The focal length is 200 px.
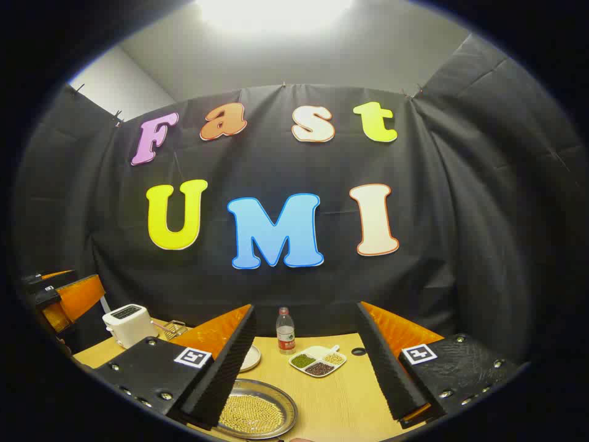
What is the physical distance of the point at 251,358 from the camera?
50.3 cm

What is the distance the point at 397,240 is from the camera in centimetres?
68.3

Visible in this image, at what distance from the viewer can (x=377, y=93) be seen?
78.0cm

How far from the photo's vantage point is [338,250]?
70.3cm

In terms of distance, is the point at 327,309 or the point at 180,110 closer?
the point at 327,309

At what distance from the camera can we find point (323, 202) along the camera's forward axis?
727mm

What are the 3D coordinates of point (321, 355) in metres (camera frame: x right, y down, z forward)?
(0.085, 0.502, 0.504)

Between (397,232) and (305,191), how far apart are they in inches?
15.78

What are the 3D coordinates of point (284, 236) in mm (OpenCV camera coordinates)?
(-35, 65, 718)

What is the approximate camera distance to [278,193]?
29.08 inches

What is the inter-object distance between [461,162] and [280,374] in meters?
1.134

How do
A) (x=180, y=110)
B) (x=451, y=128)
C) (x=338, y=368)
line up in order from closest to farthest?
1. (x=338, y=368)
2. (x=451, y=128)
3. (x=180, y=110)

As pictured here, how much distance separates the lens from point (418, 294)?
0.641m

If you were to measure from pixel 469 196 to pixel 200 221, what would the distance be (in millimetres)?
1100

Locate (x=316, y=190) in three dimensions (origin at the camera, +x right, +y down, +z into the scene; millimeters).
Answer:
(84, -131, 733)

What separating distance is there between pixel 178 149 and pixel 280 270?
0.786m

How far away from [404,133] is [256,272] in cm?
95.0

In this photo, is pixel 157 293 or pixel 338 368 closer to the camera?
pixel 338 368

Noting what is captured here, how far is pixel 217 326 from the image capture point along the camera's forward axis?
0.097 m

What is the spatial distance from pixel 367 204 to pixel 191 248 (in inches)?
28.84

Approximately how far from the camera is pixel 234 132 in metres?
0.774

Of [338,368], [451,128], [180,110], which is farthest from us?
[180,110]

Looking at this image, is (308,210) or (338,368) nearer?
(338,368)
